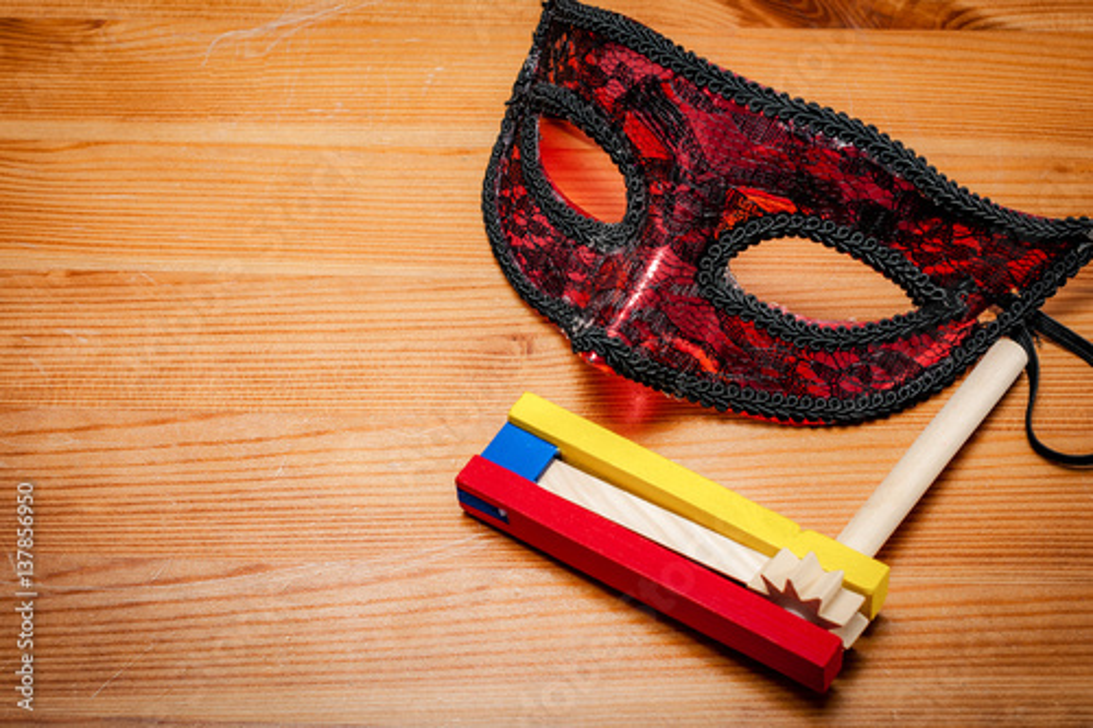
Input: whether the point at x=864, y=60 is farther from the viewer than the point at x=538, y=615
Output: yes
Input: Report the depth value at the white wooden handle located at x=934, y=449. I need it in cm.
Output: about 47.8cm
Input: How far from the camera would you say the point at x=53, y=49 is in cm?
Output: about 64.5cm
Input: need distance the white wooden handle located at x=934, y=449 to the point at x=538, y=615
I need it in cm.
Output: about 13.9cm
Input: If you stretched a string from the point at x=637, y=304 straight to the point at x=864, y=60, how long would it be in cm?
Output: about 19.1cm
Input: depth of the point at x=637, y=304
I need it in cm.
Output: about 50.1cm
